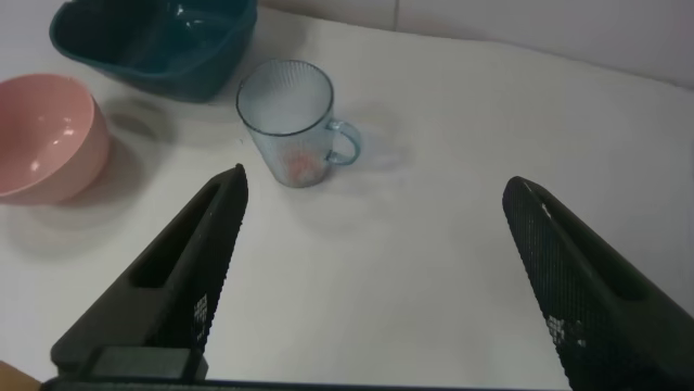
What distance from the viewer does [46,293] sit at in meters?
0.341

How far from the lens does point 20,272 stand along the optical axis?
1.149 ft

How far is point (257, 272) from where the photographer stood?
1.143 ft

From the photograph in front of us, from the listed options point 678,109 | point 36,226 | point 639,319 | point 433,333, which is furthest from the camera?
point 678,109

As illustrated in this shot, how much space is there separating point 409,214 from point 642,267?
0.773ft

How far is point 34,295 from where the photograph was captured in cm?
34.0

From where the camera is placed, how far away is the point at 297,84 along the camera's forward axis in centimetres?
33.2

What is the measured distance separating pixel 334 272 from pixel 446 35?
1.198 ft

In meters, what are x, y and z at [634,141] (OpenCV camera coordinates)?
(0.341, -0.068, 0.409)

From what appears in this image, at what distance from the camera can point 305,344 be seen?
32.0 cm

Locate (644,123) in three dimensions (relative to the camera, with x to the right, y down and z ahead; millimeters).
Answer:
(362, -92, 420)

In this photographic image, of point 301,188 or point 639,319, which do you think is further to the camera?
point 301,188

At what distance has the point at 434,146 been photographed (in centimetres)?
40.9

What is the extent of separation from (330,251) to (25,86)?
378 millimetres

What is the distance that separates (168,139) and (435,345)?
0.367 metres

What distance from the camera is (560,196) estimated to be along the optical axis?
0.380 meters

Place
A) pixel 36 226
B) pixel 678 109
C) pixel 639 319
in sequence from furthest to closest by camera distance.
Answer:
pixel 678 109 → pixel 36 226 → pixel 639 319

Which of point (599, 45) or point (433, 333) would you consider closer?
point (433, 333)

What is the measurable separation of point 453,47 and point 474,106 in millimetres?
103

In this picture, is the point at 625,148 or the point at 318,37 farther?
the point at 318,37

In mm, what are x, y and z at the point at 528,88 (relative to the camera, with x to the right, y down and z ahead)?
(234, -141, 444)

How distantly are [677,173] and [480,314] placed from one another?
28.7 centimetres

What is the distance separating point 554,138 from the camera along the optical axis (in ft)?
1.351
